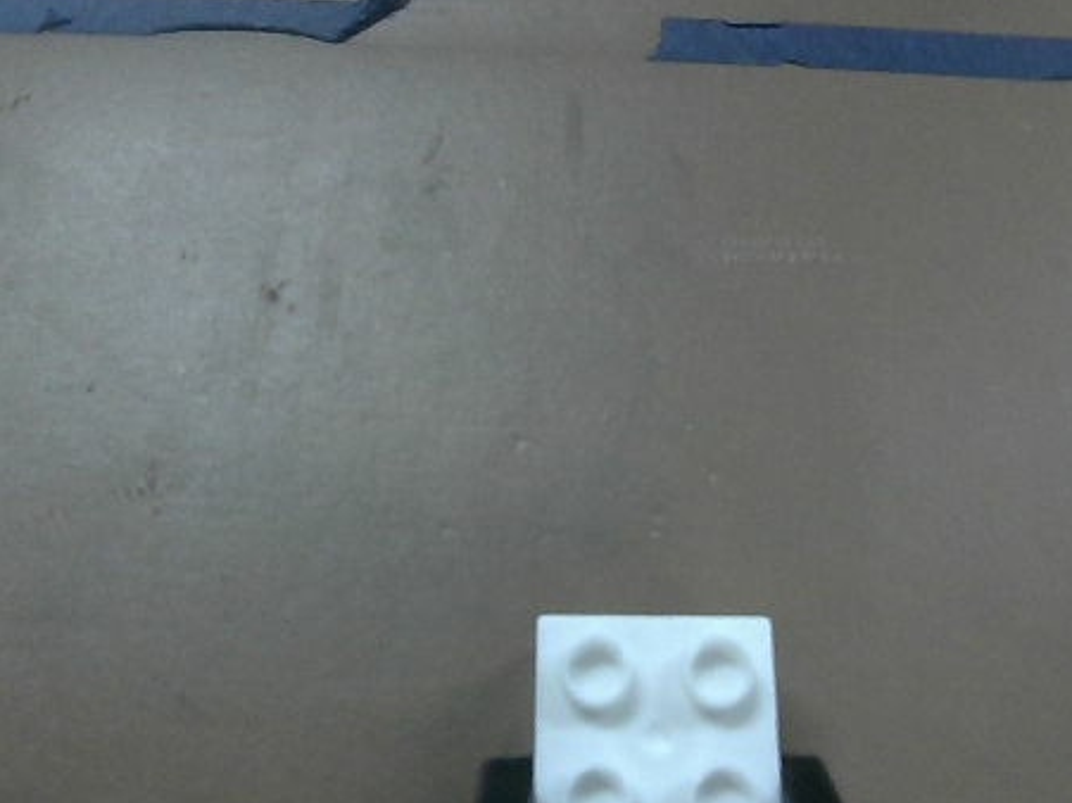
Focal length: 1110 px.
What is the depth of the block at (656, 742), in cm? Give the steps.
Actual size ≈ 3.1 cm
Edges: (536, 742), (776, 742)
Apparent size = 776 − 536 = 240 px
Distance = focal length × actual size ÷ apparent size = 1110 × 3.1 ÷ 240 = 14.3 cm
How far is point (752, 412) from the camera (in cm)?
18.4
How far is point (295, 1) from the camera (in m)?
0.211
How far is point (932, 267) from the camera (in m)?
0.195
